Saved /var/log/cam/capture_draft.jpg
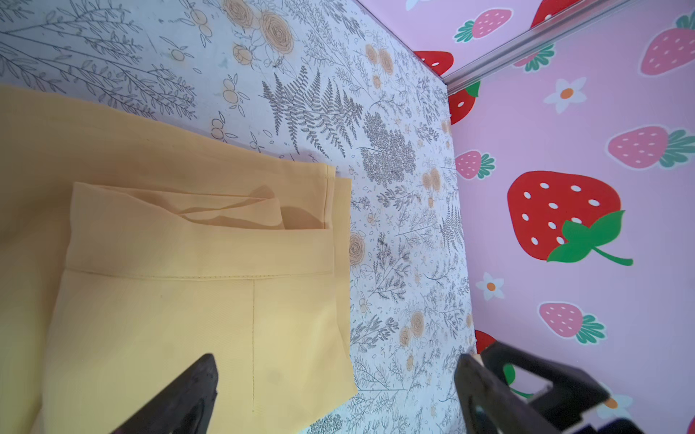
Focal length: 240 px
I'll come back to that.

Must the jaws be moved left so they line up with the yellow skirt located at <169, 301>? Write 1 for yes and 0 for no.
1
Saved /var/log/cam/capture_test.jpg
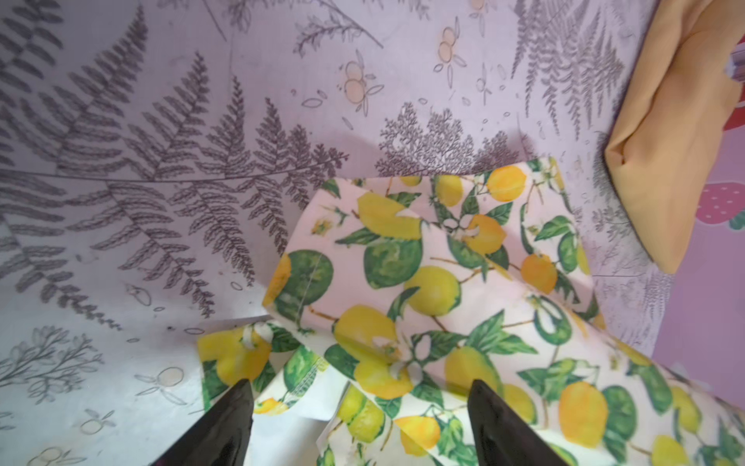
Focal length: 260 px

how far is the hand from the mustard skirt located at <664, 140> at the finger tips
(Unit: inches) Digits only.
12.2
